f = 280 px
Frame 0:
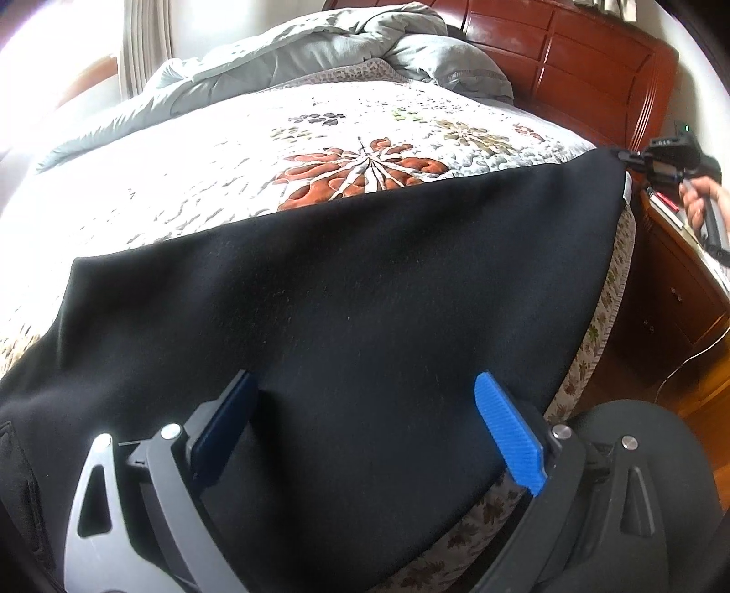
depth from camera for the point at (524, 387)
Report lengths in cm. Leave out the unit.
10.9
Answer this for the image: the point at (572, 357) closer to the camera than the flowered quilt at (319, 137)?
yes
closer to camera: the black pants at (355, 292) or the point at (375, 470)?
point at (375, 470)
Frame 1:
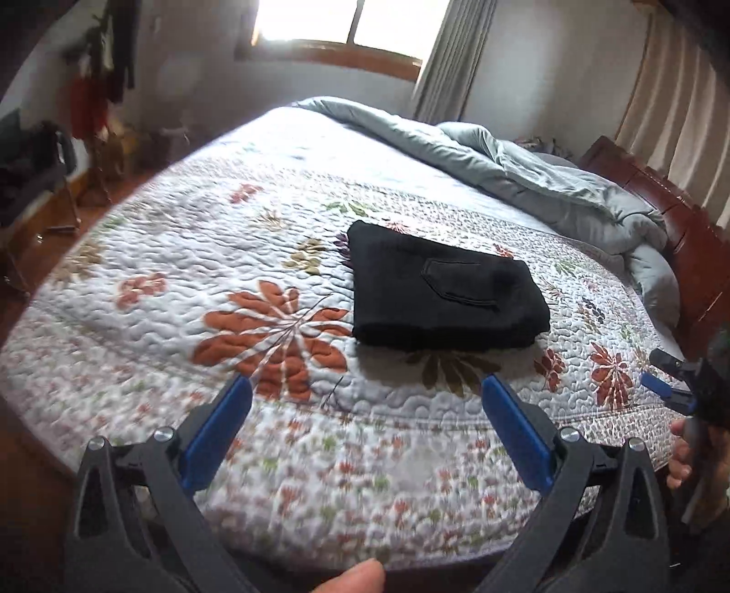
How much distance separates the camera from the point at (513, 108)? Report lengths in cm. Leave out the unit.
156.4
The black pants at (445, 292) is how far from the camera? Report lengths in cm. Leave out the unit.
37.7
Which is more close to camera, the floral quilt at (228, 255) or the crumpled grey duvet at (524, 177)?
floral quilt
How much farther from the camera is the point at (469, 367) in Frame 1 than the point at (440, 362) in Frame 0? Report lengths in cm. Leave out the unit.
23.0
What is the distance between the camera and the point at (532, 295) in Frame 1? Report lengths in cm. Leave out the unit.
39.6
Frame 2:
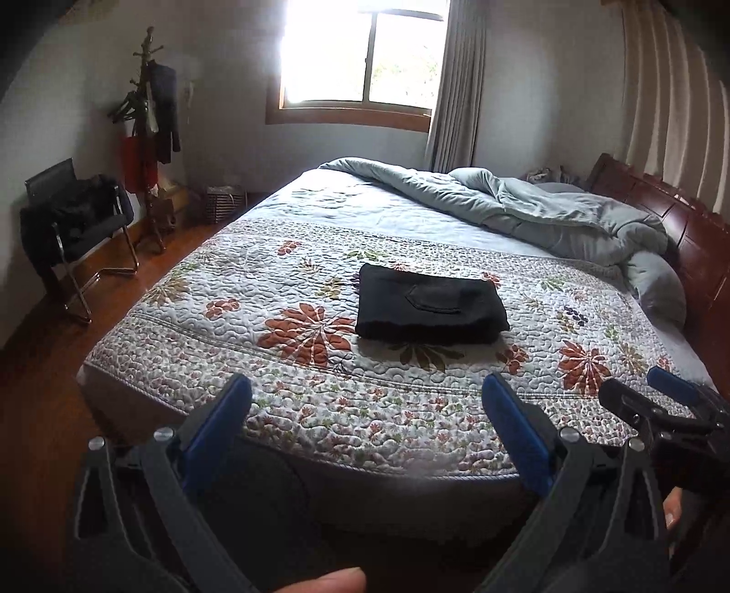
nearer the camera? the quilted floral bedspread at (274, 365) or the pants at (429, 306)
quilted floral bedspread
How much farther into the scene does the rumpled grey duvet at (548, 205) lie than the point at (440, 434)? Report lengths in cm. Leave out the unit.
64.0
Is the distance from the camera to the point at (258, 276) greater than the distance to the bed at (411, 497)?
yes
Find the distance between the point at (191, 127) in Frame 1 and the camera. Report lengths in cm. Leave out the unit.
149.5
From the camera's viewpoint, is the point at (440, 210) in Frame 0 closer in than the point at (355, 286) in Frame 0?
no
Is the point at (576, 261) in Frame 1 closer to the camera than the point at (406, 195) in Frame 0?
no
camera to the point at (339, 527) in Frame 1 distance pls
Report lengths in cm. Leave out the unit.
18.0
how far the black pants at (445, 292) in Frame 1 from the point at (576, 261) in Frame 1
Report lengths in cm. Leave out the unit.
66.8
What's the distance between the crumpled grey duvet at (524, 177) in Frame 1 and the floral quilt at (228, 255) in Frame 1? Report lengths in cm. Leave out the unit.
103.6
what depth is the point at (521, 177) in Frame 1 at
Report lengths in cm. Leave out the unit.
89.0
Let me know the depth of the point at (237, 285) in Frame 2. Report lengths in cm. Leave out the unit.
60.0
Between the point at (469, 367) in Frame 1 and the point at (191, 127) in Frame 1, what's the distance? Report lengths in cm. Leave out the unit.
229.9
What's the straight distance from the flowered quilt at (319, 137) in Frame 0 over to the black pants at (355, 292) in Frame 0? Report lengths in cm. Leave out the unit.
24.7
